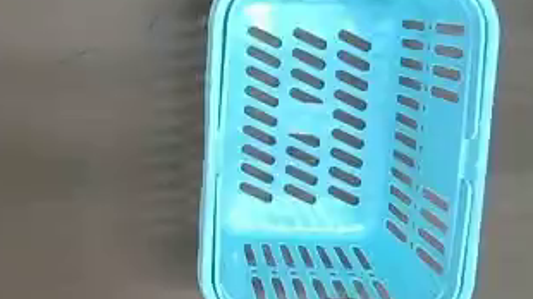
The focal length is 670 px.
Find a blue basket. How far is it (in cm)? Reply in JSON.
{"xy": [353, 69], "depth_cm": 61.1}
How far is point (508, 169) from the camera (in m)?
0.623
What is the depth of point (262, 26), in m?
0.606
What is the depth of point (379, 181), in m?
0.622
